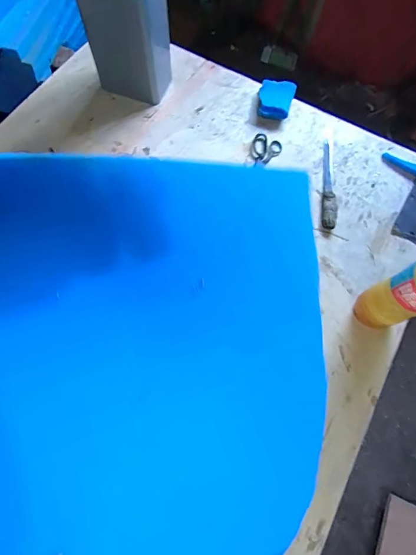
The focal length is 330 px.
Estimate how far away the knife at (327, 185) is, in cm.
72.5
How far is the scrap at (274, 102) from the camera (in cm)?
79.0
